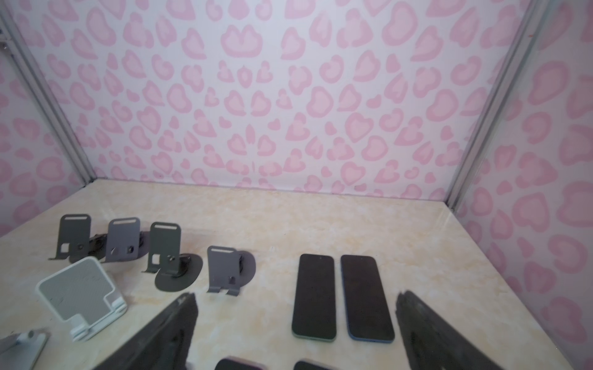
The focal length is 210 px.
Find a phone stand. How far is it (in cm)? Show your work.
Position in the image: (165, 255)
Opposite edges: (148, 253), (202, 263)
Apparent span = √((202 − 148)² + (263 − 253)²) = 55 px
Actual span ≈ 10.0 cm
Depth = focal length × actual span ÷ apparent span = 210 × 10.0 ÷ 55 = 38.2 cm
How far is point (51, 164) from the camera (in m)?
0.643
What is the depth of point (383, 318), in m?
0.335
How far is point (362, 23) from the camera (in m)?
0.454
